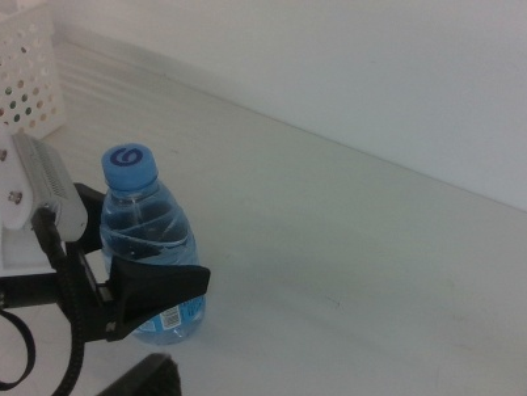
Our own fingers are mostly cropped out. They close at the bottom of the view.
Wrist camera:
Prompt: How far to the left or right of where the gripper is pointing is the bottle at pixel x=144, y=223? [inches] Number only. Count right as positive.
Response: -4.8

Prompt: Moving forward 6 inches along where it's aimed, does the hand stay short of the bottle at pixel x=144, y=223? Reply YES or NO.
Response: YES.

